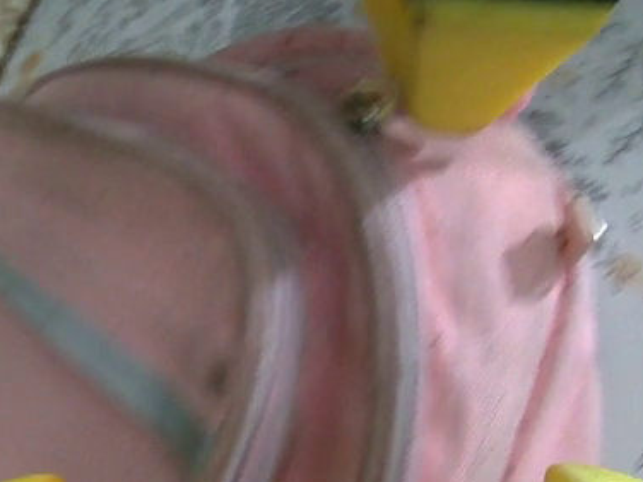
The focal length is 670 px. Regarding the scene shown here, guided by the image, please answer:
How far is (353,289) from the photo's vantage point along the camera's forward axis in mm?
131

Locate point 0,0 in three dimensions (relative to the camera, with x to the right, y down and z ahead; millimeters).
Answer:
(-300, -224, 612)

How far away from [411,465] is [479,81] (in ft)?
0.234

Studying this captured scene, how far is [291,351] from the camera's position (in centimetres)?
13.0

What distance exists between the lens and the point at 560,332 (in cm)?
14.6

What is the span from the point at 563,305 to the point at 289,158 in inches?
2.69

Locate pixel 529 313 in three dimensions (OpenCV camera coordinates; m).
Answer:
(0.044, 0.015, 0.142)

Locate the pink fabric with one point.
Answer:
(166, 364)

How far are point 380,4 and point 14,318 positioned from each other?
0.129 meters

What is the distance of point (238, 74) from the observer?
171 millimetres

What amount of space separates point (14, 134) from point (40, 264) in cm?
5.4

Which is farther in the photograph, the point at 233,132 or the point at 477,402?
the point at 233,132

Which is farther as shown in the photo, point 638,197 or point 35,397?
point 638,197

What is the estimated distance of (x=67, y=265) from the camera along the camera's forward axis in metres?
0.175

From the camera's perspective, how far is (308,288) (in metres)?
0.137

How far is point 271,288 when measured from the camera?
5.20 inches

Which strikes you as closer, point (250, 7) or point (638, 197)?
point (638, 197)

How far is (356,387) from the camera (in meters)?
0.124
